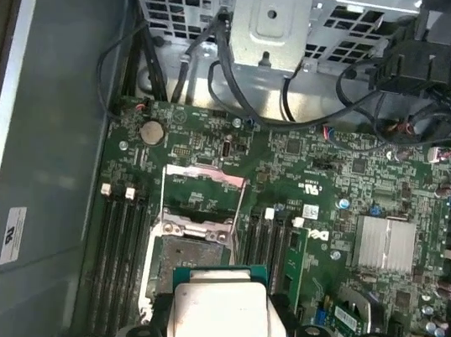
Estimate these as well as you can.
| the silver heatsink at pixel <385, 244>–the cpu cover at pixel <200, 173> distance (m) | 0.16 |
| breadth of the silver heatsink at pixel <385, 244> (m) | 0.05 |
